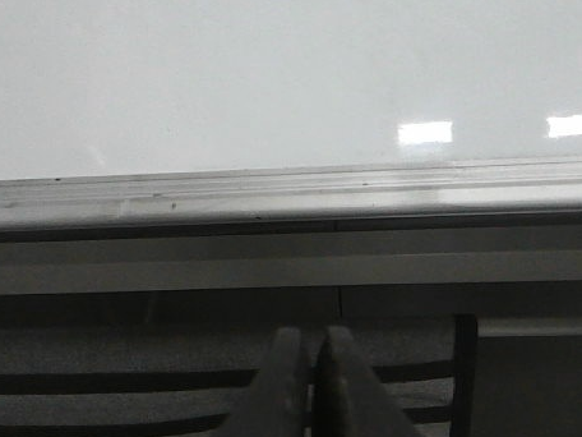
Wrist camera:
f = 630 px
Measured in 3D, the distance from pixel <121, 65> to pixel <105, 198> is five centimetres.
Pixel <106, 413> lies at roughly thirty-nine centimetres from the camera.
Pixel <283, 22> has a depth from the camera of twenty-five centimetres.
